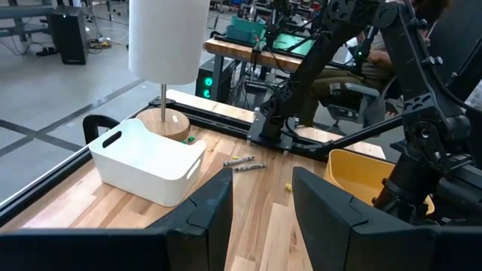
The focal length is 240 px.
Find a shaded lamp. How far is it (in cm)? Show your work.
Location: (168, 22)
Edge pixels: (130, 68), (198, 70)
Apparent size = sqrt((198 - 130)^2 + (70 - 68)^2) = 68 px
Actual size ≈ 14.5 cm
Distance from the camera = focal length * actual size / apparent size = 240 * 14.5 / 68 = 51.2 cm
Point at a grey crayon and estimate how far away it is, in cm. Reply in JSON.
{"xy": [233, 162], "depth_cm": 60.8}
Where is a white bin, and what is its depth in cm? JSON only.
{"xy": [129, 151], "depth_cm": 54.4}
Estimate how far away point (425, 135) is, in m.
0.335
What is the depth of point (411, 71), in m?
0.357
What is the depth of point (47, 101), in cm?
229.4
